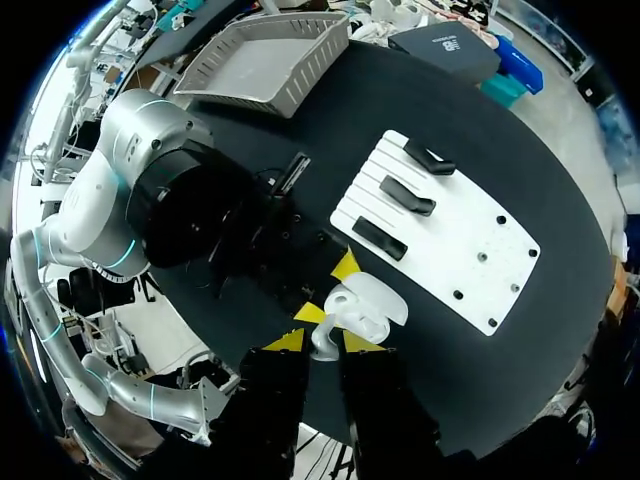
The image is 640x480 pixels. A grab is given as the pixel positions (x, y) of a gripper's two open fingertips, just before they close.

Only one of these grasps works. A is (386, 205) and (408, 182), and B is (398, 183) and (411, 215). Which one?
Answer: A

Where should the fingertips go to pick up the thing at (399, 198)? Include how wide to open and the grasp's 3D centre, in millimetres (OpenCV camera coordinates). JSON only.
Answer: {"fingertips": [[396, 213], [413, 184]], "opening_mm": 43, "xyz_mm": [101, -65, 243]}

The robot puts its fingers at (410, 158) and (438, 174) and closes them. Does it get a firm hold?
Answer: No

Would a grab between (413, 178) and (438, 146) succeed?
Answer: Yes

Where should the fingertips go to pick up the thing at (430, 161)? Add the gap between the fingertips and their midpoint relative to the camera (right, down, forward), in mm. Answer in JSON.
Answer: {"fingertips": [[419, 173], [434, 150]], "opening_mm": 42, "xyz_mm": [132, -115, 230]}

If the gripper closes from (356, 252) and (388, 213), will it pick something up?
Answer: Yes

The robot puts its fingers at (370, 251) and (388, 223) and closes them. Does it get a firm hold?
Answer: Yes

